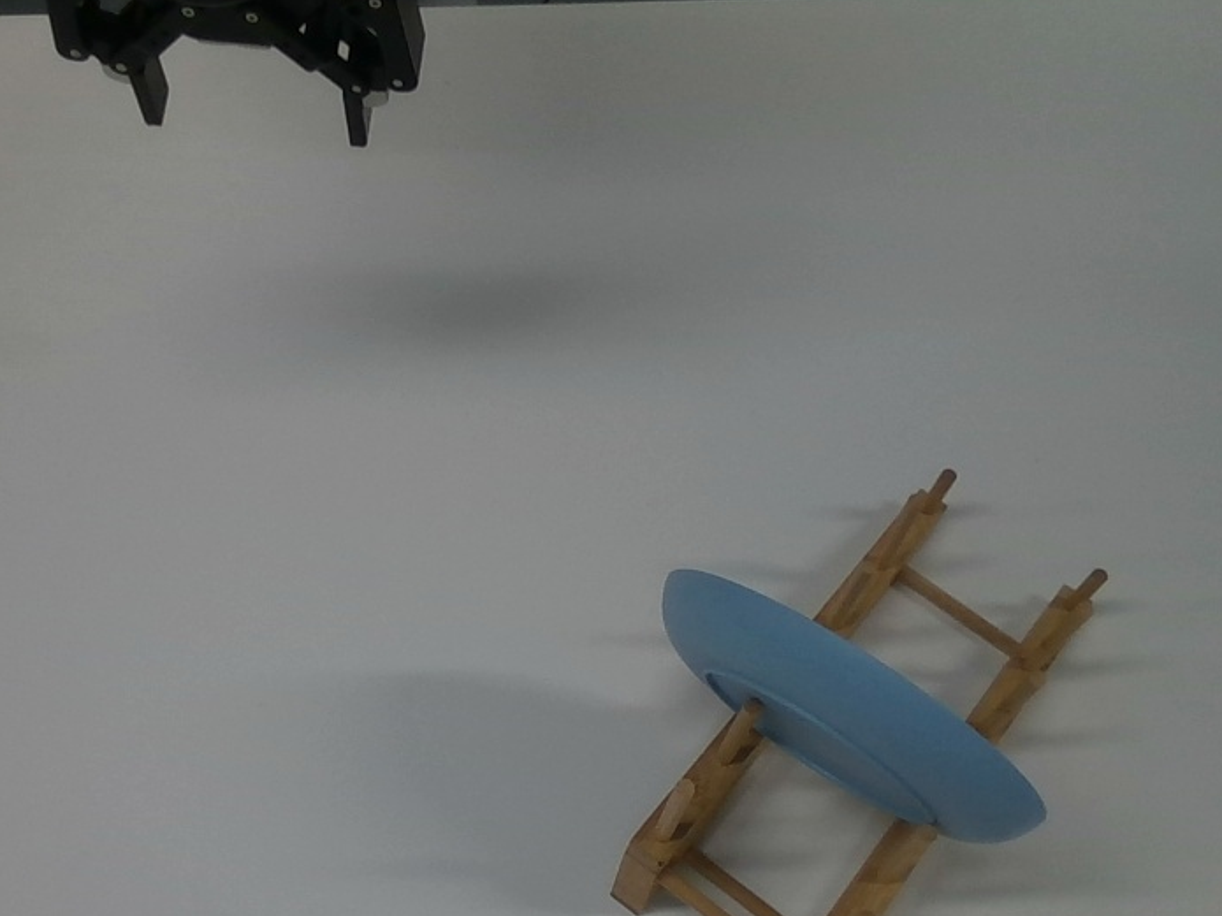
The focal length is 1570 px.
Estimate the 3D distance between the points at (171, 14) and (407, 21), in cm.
9.4
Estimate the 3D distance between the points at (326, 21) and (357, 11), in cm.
3.0
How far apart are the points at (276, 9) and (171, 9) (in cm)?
4.1
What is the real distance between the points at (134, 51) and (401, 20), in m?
0.116
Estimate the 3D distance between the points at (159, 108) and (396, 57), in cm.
13.0
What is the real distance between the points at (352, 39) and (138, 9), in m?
0.089
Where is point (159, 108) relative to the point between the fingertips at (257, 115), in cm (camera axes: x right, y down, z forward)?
-4.4, -0.2, -0.3
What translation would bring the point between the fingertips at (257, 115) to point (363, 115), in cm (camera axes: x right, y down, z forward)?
5.0, 0.6, -2.1
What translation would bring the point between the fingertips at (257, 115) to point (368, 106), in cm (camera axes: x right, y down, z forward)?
5.2, 0.4, -2.7
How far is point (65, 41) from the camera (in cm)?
65.4
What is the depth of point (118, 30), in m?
0.663
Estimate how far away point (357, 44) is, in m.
0.662
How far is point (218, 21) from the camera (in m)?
0.632
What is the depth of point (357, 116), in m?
0.682
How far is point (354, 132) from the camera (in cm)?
69.3
